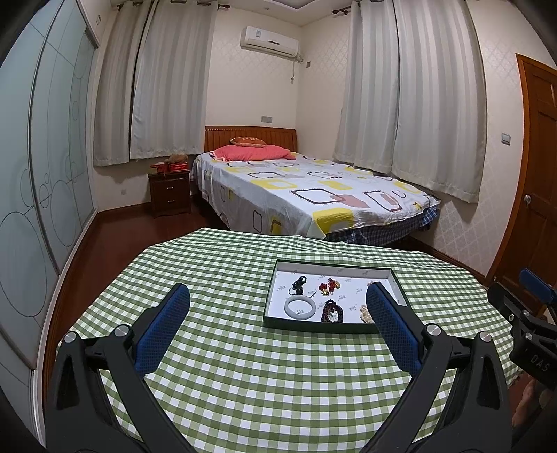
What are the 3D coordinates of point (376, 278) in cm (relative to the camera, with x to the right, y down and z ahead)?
(27.6, 15.3, 55.0)

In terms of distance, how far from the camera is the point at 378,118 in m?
1.76

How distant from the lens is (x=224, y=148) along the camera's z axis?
7.562ft

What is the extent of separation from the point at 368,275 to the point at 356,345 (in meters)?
0.24

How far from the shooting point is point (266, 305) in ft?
1.34

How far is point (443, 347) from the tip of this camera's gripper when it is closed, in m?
0.10

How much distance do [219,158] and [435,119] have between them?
2.12m

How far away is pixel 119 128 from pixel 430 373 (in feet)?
8.70

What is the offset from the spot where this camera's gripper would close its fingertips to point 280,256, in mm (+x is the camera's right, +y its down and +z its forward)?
(6, 61, 517)

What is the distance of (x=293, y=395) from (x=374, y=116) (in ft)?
7.37

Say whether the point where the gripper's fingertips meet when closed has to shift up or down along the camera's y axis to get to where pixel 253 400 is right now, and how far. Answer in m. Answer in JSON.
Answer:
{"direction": "down", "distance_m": 0.235}

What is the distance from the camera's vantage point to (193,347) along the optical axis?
327mm

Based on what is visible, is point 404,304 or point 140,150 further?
point 140,150

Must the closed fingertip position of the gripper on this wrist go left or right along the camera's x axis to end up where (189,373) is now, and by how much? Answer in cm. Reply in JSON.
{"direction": "left", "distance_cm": 15.0}

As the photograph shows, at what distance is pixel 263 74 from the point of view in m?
2.44

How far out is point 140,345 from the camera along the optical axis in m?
0.06

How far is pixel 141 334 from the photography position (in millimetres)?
66

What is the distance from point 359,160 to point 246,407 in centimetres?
226.2

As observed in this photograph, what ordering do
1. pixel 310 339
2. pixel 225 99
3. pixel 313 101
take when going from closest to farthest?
1. pixel 310 339
2. pixel 225 99
3. pixel 313 101

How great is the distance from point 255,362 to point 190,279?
0.946 feet

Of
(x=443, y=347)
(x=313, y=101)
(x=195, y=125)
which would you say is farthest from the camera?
(x=313, y=101)

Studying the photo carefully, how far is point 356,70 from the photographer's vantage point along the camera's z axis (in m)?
1.80

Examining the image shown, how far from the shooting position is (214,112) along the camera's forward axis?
2347mm

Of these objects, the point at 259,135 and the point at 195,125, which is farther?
the point at 259,135

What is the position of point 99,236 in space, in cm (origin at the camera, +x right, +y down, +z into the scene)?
(-176.9, 11.9, 156.6)

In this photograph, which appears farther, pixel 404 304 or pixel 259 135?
pixel 259 135

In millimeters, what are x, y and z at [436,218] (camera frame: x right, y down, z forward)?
(1402, -57, 1535)
